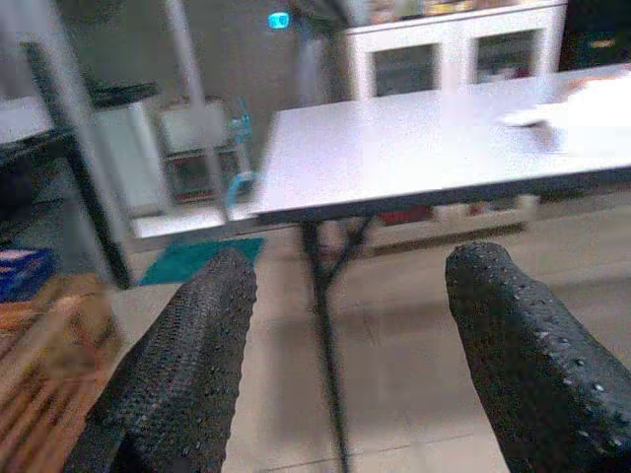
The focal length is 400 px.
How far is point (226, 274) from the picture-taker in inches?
3.52

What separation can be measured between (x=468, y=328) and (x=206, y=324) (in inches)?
2.22

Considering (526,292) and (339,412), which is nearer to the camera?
(526,292)

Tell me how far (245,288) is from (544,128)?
24.67 inches

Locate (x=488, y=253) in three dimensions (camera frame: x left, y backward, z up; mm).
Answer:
(-40, -93, -4)

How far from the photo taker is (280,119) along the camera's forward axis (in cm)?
87.6

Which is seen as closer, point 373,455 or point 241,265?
point 241,265

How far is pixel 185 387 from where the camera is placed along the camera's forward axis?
0.061 meters

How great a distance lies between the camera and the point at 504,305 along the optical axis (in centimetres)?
7.5

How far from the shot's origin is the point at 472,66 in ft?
4.446

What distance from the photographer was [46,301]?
104.3 centimetres

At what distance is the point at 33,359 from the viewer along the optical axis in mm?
704

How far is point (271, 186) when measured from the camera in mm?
536

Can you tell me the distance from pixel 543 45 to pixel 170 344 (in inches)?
64.69

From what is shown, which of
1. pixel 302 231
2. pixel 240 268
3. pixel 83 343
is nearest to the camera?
pixel 240 268

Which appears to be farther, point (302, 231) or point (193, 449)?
point (302, 231)

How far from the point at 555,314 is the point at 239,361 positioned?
6.2 cm

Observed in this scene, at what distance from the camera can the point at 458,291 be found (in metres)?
0.097

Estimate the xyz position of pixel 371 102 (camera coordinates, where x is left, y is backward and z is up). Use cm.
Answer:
(-12.5, -93.8, 31.3)

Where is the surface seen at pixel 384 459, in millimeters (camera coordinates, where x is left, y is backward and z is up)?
(-146, -883, -494)

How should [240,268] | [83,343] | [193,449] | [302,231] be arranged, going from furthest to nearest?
[83,343] → [302,231] → [240,268] → [193,449]
